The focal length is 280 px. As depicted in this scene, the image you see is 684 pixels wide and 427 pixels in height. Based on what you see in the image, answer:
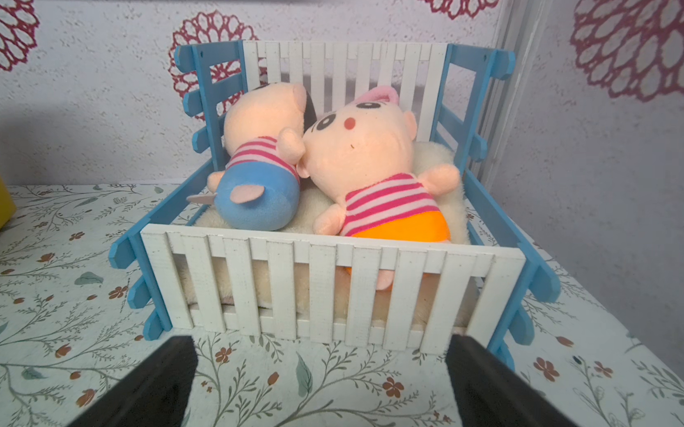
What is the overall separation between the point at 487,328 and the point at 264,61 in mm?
395

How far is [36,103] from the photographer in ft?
1.37

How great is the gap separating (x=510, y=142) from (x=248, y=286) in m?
0.46

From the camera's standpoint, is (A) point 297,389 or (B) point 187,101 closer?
(A) point 297,389

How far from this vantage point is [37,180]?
0.47 m

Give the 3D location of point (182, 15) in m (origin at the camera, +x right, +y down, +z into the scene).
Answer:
(-0.246, -0.285, 0.390)

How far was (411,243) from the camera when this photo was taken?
0.20 m

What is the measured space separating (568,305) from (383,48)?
13.43 inches

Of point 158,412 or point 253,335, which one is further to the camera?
point 253,335

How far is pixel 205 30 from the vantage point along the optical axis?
1.324 ft

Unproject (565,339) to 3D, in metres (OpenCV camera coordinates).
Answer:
(0.198, 0.104, 0.271)

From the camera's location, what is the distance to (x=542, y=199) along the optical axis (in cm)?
41.5

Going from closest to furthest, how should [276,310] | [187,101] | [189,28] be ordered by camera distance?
[276,310]
[187,101]
[189,28]

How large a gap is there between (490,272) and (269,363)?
0.600 feet

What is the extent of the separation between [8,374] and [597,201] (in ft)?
1.92

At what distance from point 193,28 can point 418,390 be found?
52.4 cm

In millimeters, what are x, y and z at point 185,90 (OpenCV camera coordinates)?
(-269, -197, 442)

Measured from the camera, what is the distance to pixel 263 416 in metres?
0.20

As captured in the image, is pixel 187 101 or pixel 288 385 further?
pixel 187 101

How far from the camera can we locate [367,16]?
0.42 meters

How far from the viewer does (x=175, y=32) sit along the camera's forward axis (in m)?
0.40

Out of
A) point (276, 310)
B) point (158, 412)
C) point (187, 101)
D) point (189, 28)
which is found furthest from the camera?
point (189, 28)

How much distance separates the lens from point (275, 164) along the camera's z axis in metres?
0.25
